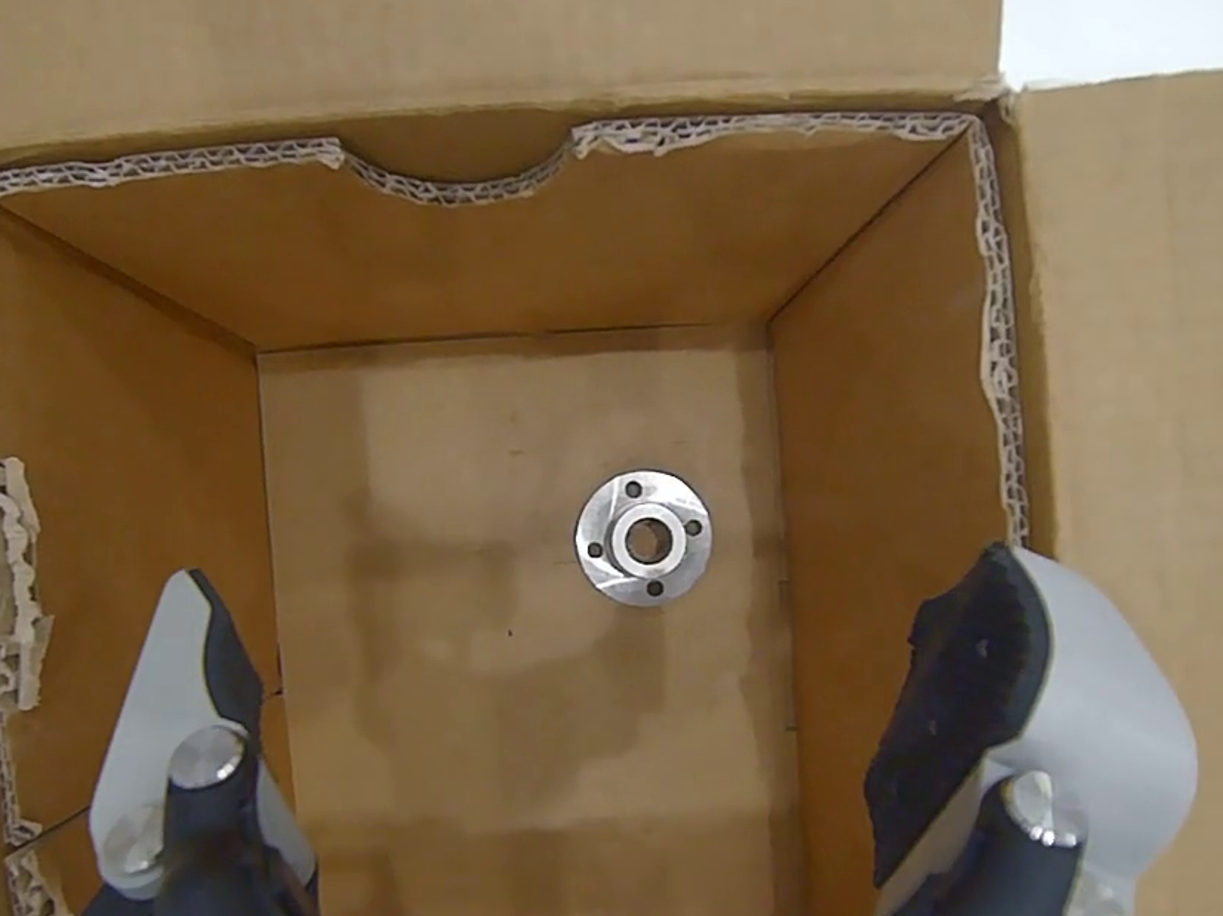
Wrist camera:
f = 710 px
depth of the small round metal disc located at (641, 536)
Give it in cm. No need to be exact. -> 30 cm.
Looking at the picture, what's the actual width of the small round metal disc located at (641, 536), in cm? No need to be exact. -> About 6 cm across.
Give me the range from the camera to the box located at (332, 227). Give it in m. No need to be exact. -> It's roughly 0.18 m from the lens.
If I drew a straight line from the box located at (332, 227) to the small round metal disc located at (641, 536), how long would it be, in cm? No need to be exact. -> That's roughly 17 cm.
